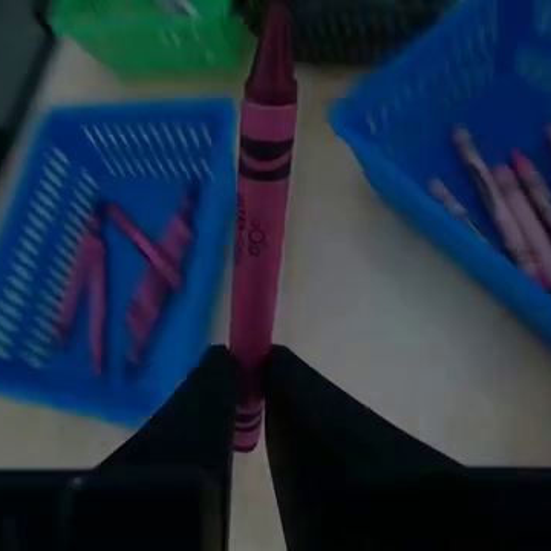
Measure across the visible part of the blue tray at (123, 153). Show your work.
Actual size ≈ 15.2 cm
Edges: (68, 409), (143, 102)
Size in pixels = sqrt((143 - 68)^2 + (409 - 102)^2) = 316 px
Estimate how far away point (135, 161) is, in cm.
29.0
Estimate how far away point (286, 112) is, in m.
0.071
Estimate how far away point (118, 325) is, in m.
0.272
